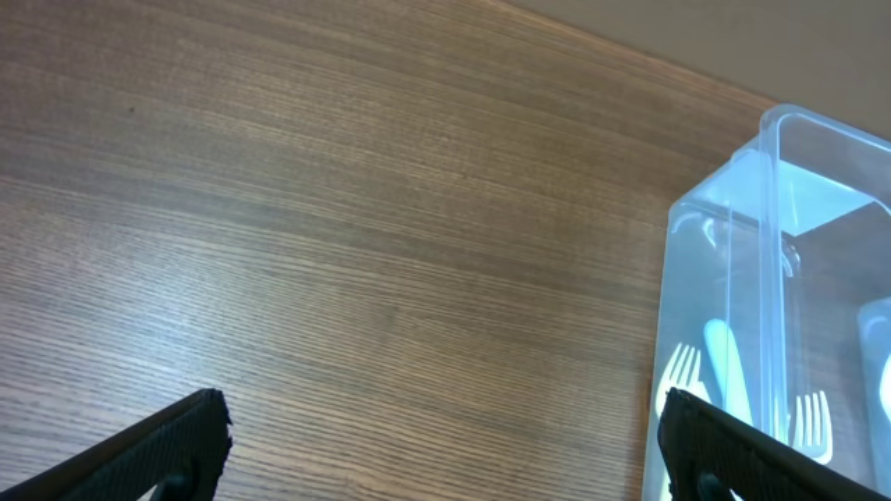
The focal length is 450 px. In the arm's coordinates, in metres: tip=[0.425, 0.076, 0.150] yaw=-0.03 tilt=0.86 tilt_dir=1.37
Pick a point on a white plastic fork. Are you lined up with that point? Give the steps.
White plastic fork: at (812, 443)
Where the gripper would land if lowered straight down: (385, 427)
Error right in the picture ≈ 0.274 m
Error up in the picture ≈ -0.008 m
Picture right, in the arm's axes = (cos(yaw), sin(yaw)) = (cos(-0.03), sin(-0.03)) = (1.000, -0.030)
Picture up, in the arm's axes = (-sin(yaw), cos(yaw)) = (0.030, 1.000)
Move = error right × picture right + error up × picture up = 0.274 × (1.000, -0.030) + (-0.008) × (0.030, 1.000) = (0.274, -0.016) m
Goal = tip + move = (0.425, 0.076) + (0.274, -0.016) = (0.699, 0.060) m
Length of the move = √(0.274² + (-0.016)²) = 0.274 m
Lined up (within 0.02 m)? 0.274 ≥ 0.02, so no
